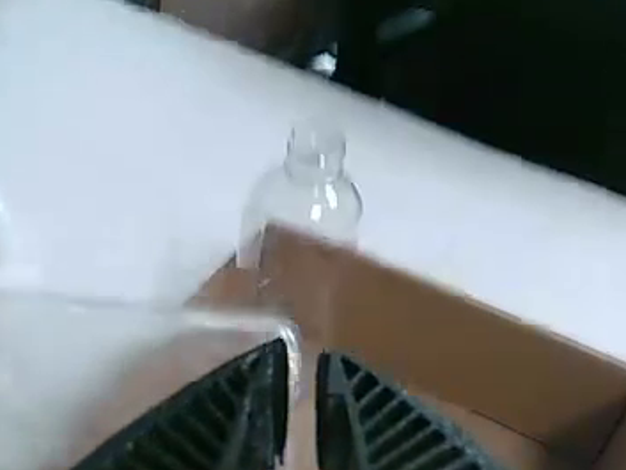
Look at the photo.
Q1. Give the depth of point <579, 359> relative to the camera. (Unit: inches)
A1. Looks like 12.3 inches.

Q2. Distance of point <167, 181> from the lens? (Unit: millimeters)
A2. The camera is 445 millimeters from point <167, 181>.

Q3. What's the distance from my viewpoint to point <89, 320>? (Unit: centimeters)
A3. Its depth is about 35.2 centimeters.

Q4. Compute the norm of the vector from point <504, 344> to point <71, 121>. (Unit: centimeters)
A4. I get 29.0 centimeters.

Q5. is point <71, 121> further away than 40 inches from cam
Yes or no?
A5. no

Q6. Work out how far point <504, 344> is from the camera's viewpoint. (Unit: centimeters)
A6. The depth is 32.3 centimeters.

